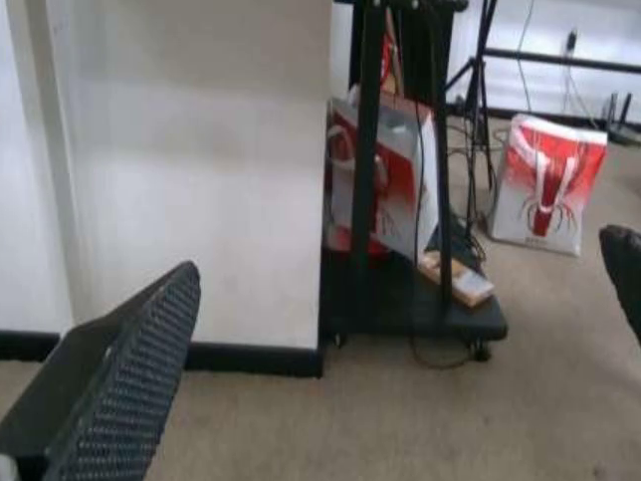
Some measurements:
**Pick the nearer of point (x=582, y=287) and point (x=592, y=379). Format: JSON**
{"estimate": "point (x=592, y=379)"}

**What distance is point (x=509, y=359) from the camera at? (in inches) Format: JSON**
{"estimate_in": 42.4}

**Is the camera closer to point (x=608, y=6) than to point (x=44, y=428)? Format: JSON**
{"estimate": false}

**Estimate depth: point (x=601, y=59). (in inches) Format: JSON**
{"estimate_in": 110.4}

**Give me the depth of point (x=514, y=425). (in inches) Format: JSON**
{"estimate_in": 36.2}

